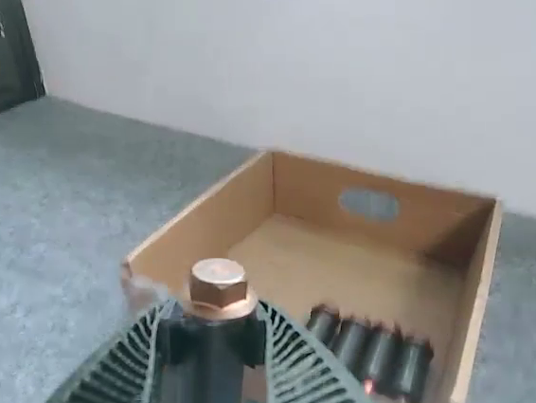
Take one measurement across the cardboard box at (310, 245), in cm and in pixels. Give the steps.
Physical span ≈ 19.1 cm
Edge pixels: (208, 190), (478, 337)
Span in the image = √((478 - 208)² + (337 - 190)²) = 307 px
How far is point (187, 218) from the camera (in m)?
0.288
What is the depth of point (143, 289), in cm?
24.7
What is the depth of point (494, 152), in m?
0.388
